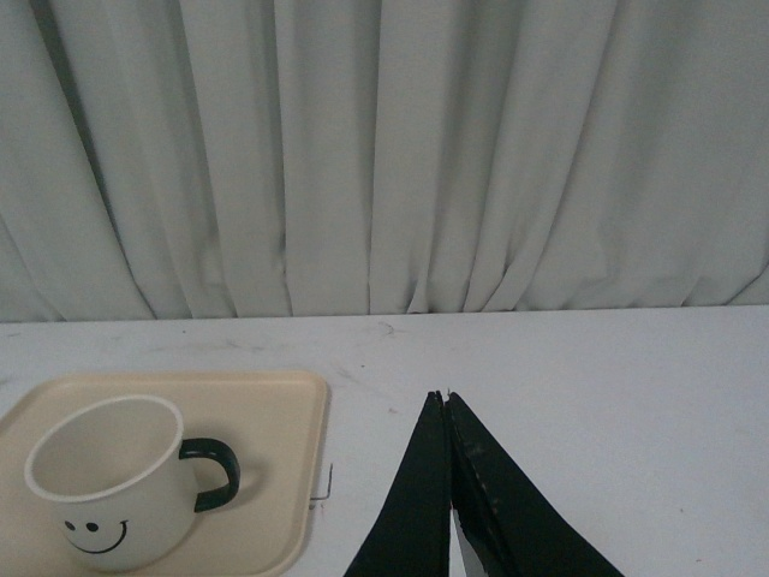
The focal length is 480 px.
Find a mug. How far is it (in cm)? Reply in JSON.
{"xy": [113, 462], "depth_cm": 37.1}
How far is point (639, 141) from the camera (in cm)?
49.6
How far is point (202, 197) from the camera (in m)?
0.51
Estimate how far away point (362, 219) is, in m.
0.53
